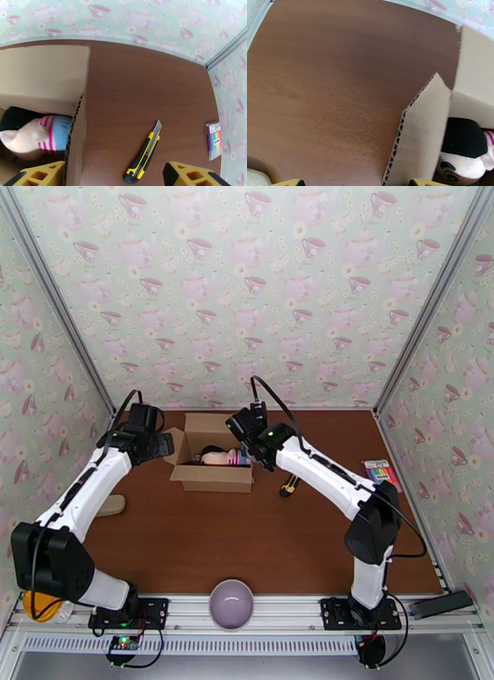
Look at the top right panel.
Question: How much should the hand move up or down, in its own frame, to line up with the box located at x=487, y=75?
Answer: 0.045 meters up

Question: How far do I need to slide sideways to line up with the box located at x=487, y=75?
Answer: 0.139 meters to the right

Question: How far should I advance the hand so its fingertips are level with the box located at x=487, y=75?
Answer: around 0.080 meters

